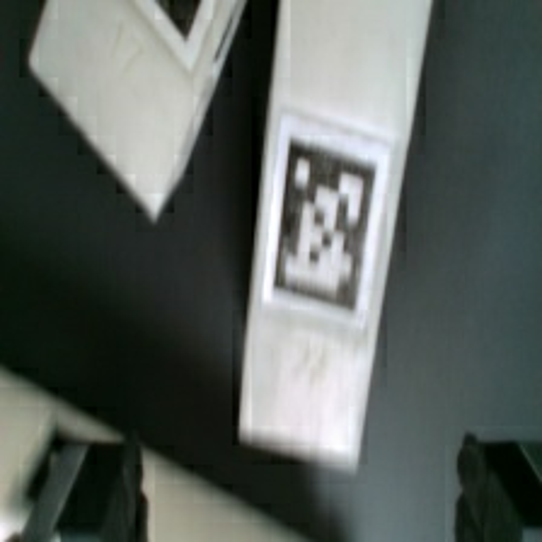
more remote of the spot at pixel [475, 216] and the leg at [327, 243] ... the spot at pixel [475, 216]
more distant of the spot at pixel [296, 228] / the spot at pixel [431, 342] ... the spot at pixel [431, 342]
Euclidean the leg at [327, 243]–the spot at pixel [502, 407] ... 3.3 inches
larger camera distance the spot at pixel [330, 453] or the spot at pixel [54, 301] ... the spot at pixel [54, 301]
